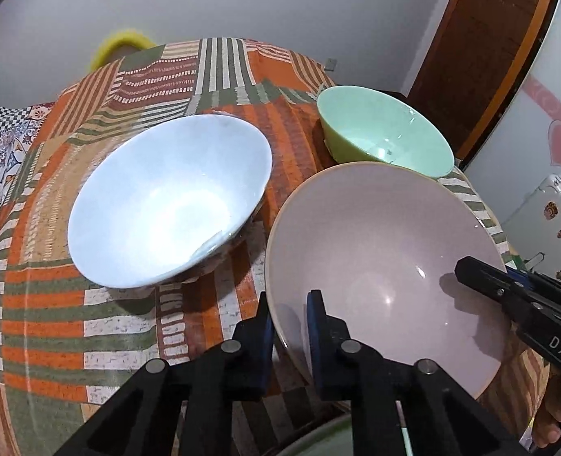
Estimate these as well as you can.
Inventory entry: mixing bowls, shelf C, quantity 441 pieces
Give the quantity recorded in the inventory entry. The recorded quantity is 441 pieces.
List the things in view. There are pink, white and green bowls, a striped cloth and a black gripper.
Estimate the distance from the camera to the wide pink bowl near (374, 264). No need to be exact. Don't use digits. Seventeen centimetres.
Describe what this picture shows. A black gripper is at a pale pink bowl, with a white bowl and green bowls nearby on a striped, patterned cloth.
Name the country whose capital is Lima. Peru
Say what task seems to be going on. Picking up or moving a bowl
